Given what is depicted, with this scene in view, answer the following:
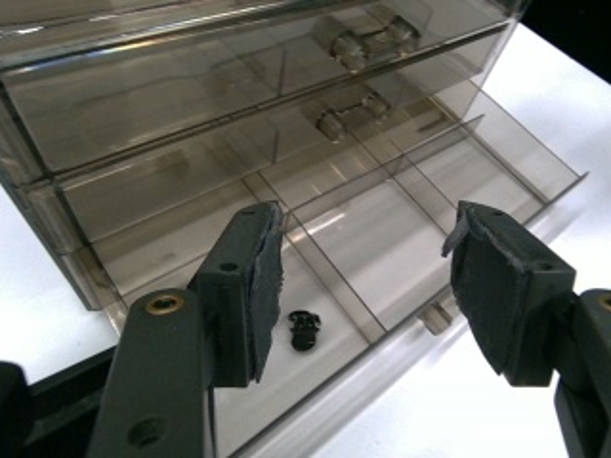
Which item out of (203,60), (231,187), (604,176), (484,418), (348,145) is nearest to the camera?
(203,60)

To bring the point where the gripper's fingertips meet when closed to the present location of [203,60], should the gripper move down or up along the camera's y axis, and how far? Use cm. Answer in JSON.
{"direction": "up", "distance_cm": 5.1}

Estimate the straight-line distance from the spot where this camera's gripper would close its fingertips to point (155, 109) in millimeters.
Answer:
71

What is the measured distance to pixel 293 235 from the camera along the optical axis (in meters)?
0.195

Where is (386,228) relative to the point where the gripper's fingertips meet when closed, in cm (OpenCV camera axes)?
(2.2, -0.7, 9.6)

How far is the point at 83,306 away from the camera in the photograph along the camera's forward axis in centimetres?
16.3

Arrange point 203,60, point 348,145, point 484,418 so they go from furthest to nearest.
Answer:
point 348,145
point 484,418
point 203,60

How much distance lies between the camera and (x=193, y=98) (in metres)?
0.118

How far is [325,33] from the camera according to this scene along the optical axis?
131 mm

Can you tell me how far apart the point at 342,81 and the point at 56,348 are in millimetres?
141

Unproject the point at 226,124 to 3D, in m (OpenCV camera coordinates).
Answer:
(-0.025, -0.033, 0.134)

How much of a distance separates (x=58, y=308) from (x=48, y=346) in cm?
1.5

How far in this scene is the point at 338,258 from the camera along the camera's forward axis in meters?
0.192

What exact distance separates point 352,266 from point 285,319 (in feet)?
0.135

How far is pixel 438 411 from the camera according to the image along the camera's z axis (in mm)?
158

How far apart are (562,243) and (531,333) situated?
183mm

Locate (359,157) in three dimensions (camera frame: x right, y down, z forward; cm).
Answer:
(3.0, -4.0, 22.7)

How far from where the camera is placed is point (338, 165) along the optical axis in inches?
8.75

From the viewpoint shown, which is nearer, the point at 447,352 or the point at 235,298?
the point at 235,298

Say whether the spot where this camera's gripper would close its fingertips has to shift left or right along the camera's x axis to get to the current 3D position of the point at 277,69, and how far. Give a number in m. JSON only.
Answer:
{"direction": "left", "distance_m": 0.028}

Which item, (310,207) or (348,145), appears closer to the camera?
(310,207)

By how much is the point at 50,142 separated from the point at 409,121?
0.197 metres

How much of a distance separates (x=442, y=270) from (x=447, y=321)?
0.132 ft

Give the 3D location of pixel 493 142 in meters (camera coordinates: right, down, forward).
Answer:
(0.121, -0.056, 0.256)

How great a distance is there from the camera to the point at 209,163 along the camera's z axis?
5.58 inches

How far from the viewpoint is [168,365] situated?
0.187 feet

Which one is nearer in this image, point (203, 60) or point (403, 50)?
point (203, 60)
